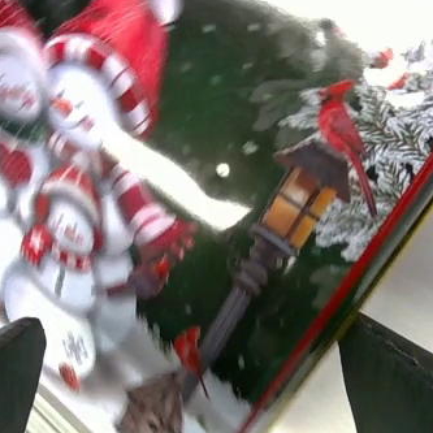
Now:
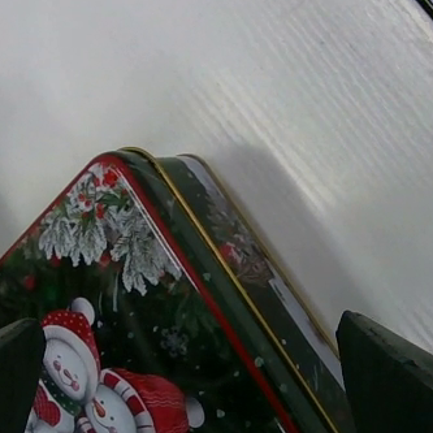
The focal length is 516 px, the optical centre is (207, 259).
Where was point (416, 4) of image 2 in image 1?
out of view
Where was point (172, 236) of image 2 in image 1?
out of view
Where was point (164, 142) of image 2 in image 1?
out of view
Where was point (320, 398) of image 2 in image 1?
out of view
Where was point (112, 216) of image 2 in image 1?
out of view
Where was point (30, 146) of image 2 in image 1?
out of view
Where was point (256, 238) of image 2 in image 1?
out of view
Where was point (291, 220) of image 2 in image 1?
out of view
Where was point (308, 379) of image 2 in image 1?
out of view
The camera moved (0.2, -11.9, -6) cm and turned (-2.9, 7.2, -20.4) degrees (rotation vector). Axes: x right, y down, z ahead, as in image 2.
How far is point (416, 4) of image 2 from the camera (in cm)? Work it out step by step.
Same point in image 1: out of view, so can't triangulate
Depth ≈ 16.2 cm
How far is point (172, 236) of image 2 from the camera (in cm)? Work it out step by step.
Same point in image 1: out of view, so can't triangulate
Depth ≈ 16.7 cm
